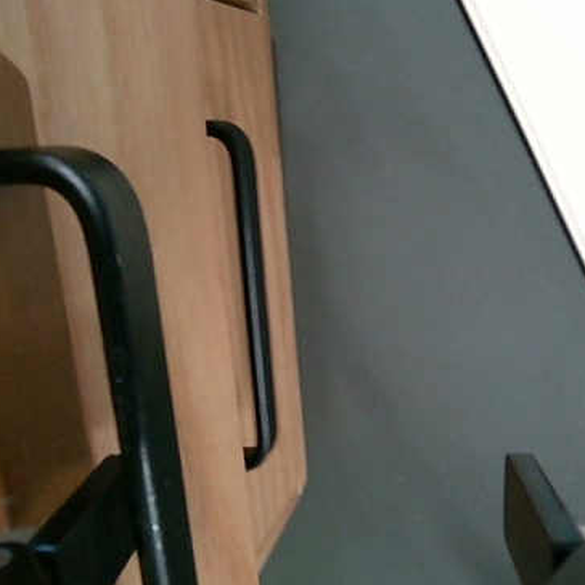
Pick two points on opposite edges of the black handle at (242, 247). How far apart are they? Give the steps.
Actual span ≈ 16.2 cm
Opposite edges: (228, 122), (266, 457)
Span in pixels = √((266 - 228)² + (457 - 122)²) = 337 px
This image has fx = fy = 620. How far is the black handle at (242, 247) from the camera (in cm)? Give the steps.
Depth = focal length × actual span / span in pixels = 620 × 16.2 / 337 = 29.8 cm
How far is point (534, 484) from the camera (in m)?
0.120
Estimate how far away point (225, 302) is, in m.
0.275
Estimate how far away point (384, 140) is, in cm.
38.7
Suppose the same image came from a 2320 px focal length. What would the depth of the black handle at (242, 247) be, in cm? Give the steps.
Depth = focal length × actual span / span in pixels = 2320 × 16.2 / 337 = 111.5 cm
